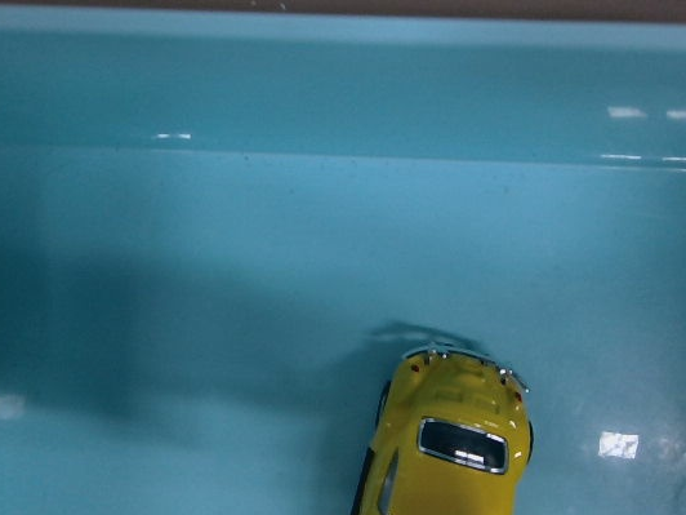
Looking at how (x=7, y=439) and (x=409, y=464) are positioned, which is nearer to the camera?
(x=409, y=464)

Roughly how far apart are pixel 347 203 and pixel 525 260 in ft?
0.207

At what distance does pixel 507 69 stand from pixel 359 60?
0.030m

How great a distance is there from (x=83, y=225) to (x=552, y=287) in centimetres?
16.3

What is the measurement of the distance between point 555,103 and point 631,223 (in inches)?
3.10

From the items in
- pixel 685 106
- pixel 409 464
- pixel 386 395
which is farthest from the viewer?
pixel 386 395

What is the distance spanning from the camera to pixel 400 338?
20.5 cm

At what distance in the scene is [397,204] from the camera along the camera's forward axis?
20.4 centimetres

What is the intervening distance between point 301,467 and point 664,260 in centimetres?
14.1

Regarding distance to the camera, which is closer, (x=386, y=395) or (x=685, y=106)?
(x=685, y=106)

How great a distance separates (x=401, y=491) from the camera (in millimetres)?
165

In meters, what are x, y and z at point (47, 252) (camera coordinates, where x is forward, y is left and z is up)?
(0.208, 0.104, 0.002)

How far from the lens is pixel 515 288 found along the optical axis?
20.2 centimetres

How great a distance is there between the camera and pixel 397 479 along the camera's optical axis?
16.6cm

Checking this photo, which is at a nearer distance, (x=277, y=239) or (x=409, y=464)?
(x=409, y=464)

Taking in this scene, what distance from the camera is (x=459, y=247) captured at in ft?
0.667

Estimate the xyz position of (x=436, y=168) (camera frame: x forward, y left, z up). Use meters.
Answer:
(0.203, -0.032, 0.031)

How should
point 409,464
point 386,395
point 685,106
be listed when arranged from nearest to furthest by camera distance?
point 685,106 < point 409,464 < point 386,395

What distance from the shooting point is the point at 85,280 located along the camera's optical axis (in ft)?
0.683

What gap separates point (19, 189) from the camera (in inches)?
8.18

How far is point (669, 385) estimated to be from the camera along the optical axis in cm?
20.1

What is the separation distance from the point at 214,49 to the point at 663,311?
16.8 centimetres

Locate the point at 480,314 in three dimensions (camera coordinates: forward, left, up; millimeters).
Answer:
(203, -47, -19)
